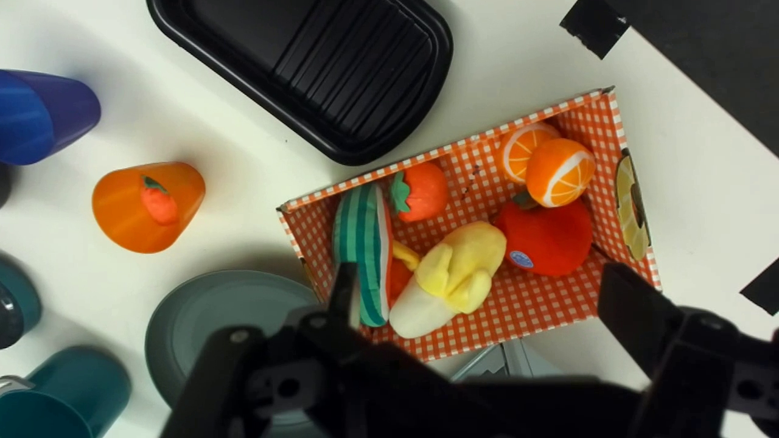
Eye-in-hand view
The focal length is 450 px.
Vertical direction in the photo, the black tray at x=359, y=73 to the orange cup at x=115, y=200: down.
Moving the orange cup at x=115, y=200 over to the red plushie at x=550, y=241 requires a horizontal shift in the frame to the right.
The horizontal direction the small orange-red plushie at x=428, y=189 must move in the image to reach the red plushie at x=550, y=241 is right.
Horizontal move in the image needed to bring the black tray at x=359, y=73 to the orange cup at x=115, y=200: left.
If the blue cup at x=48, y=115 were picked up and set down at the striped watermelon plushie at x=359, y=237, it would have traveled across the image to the right.
